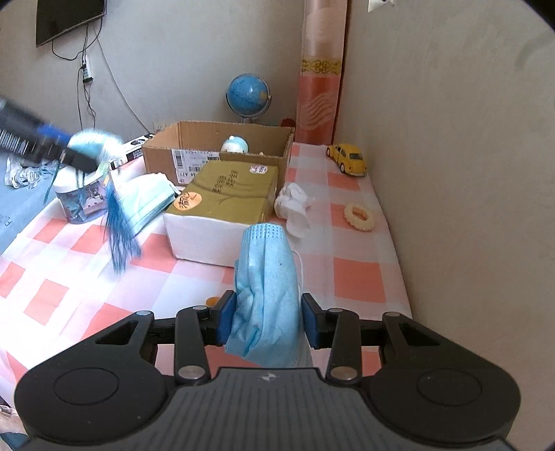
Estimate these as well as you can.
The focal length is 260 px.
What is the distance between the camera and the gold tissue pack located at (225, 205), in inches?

9.6 inches

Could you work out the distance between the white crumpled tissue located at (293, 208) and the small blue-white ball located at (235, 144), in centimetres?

19.3 centimetres

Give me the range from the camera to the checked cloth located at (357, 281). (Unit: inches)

10.1 inches

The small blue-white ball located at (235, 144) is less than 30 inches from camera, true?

Yes

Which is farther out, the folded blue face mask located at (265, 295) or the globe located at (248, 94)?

The globe

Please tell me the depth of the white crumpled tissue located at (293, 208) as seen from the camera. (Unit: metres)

0.292 metres

